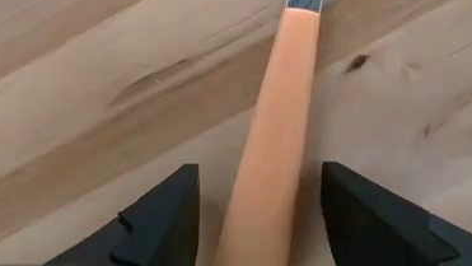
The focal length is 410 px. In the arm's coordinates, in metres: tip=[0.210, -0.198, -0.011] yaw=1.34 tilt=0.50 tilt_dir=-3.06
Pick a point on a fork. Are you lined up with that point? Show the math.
Fork: pixel (276, 134)
Where the gripper would land: (265, 179)
Offset right in the picture ≈ 0.002 m
Offset up in the picture ≈ 0.012 m
Picture right, in the arm's axes = (cos(yaw), sin(yaw)) = (cos(1.34), sin(1.34)) = (0.229, 0.973)
Picture up, in the arm's axes = (-sin(yaw), cos(yaw)) = (-0.973, 0.229)
Move = offset right * picture right + offset up * picture up = 0.002 * (0.229, 0.973) + 0.012 * (-0.973, 0.229) = (-0.011, 0.005) m
Target = tip + move = (0.210, -0.198) + (-0.011, 0.005) = (0.199, -0.193) m
Length of the move = sqrt((-0.011)^2 + 0.005^2) = 0.012 m
Lined up (within 0.02 m)? 0.012 < 0.02, so yes
